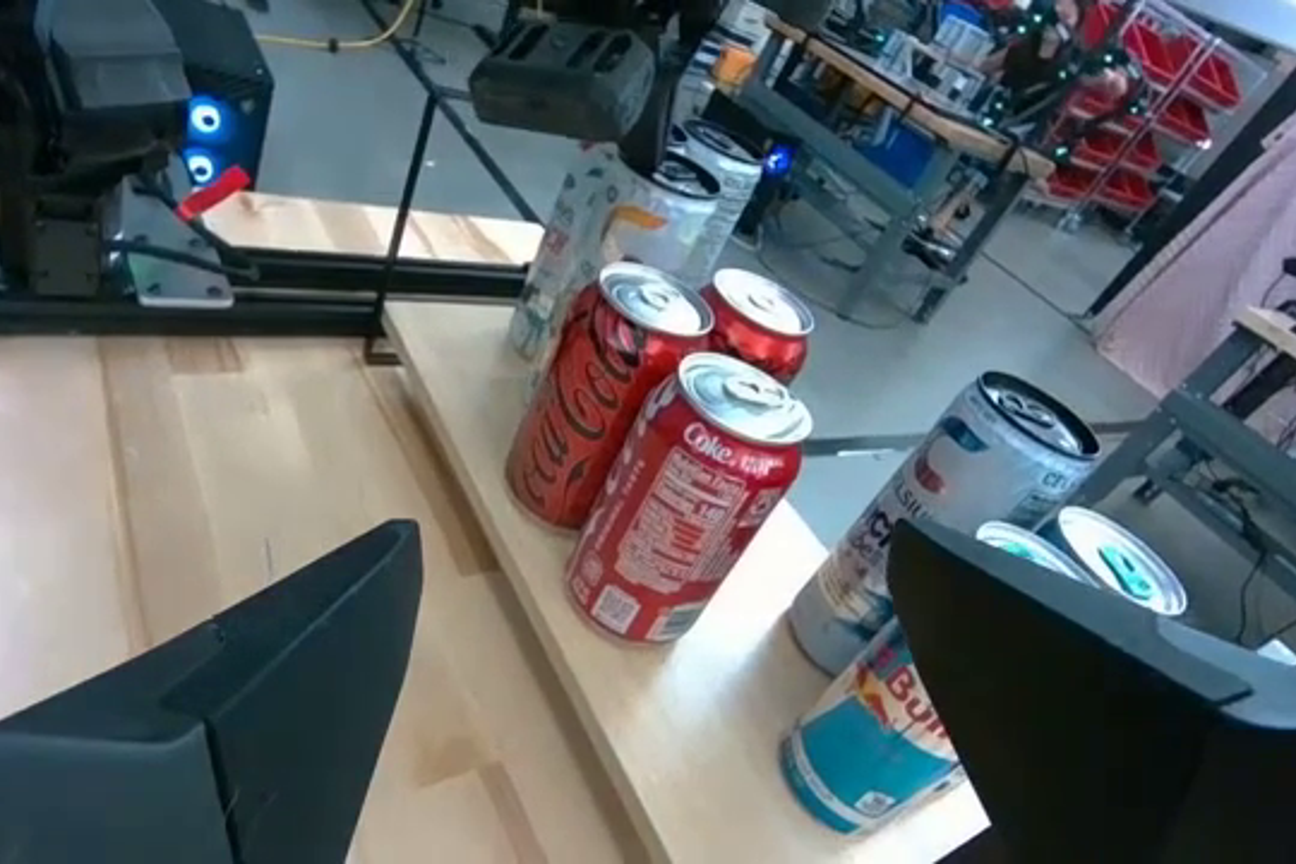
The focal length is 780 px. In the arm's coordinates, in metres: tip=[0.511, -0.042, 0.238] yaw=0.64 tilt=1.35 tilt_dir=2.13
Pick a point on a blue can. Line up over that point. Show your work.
Blue can: at (870, 757)
Where the gripper would land: below the picture
Error right in the picture ~ 0.149 m
Error up in the picture ~ 0.093 m
Picture right, in the arm's axes = (cos(yaw), sin(yaw)) = (cos(0.64), sin(0.64)) = (0.802, 0.597)
Picture up, in the arm's axes = (-sin(yaw), cos(yaw)) = (-0.597, 0.802)
Move = error right * picture right + error up * picture up = 0.149 * (0.802, 0.597) + 0.093 * (-0.597, 0.802) = (0.064, 0.164) m
Target = tip + move = (0.511, -0.042) + (0.064, 0.164) = (0.575, 0.122) m
Distance to move = sqrt(0.064**2 + 0.164**2) = 0.176 m
Lined up before the move (within 0.02 m)? 0.176 >= 0.02, so no
